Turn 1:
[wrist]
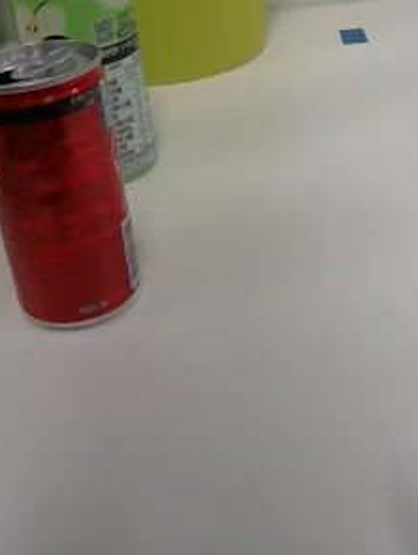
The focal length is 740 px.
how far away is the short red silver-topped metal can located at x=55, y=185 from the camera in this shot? About 26 cm.
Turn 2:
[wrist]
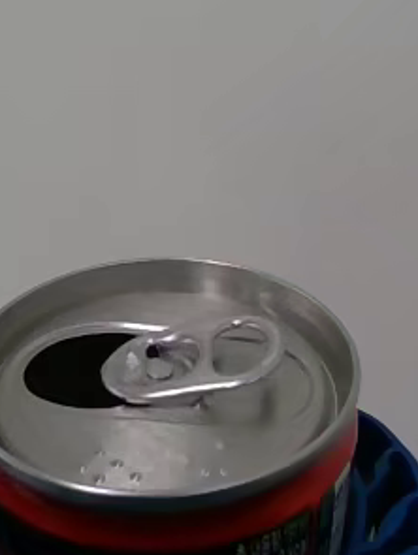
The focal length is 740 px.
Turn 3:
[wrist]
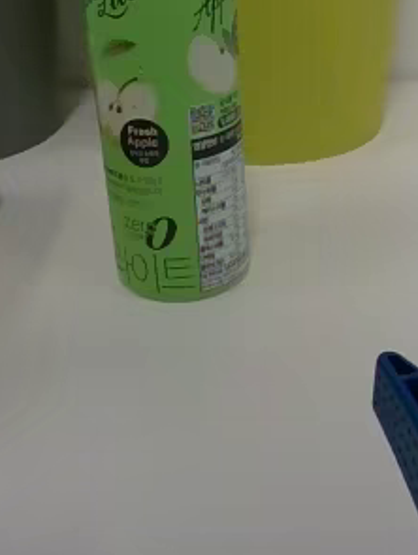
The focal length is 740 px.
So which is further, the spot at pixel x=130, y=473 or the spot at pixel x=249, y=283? The spot at pixel x=249, y=283.
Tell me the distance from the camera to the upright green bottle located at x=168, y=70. About 28 cm.
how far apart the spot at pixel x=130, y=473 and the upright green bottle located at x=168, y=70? About 15 cm.
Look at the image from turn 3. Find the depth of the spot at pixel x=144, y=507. About 25 cm.
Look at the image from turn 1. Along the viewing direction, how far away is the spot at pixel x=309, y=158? About 41 cm.
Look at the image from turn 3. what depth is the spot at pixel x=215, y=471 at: About 26 cm.
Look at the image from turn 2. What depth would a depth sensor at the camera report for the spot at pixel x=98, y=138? About 27 cm.
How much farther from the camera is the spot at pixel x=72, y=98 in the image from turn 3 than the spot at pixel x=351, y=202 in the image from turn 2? 38 cm.
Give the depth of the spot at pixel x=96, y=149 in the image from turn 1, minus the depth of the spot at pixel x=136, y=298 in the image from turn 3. -8 cm.
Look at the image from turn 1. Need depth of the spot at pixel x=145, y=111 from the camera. About 40 cm.
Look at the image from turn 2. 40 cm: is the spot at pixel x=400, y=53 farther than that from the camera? No.
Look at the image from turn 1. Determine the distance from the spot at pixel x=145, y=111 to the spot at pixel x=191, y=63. About 14 cm.
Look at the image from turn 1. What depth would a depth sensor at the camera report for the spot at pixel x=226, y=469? About 24 cm.
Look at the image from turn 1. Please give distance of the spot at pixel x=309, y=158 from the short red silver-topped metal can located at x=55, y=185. About 19 cm.
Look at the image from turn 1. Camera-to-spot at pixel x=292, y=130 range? About 44 cm.
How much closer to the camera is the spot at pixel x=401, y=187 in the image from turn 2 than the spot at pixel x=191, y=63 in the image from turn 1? 30 cm.
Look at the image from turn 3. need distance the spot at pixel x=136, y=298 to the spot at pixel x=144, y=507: About 12 cm.
